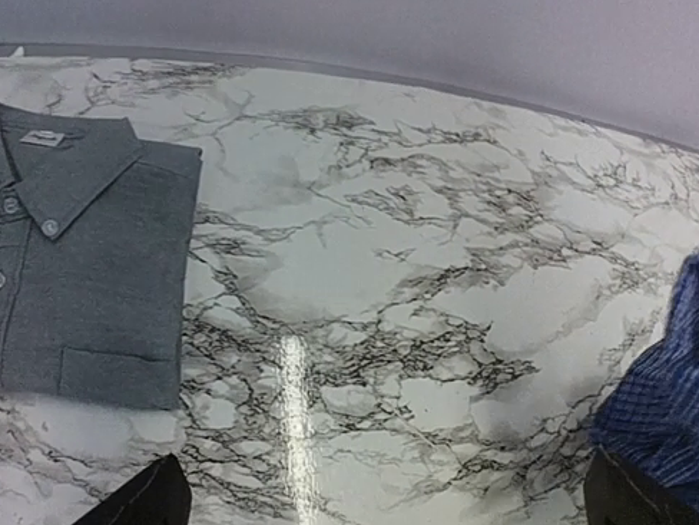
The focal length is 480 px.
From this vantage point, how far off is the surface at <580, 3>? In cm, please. 43.7 cm
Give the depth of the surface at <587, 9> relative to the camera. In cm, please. 44.3 cm
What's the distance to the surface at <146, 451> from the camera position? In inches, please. 11.0 in
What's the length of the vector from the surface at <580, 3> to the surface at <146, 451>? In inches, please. 22.9 in
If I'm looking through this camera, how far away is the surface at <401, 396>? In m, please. 0.341 m
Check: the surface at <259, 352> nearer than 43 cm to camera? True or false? True
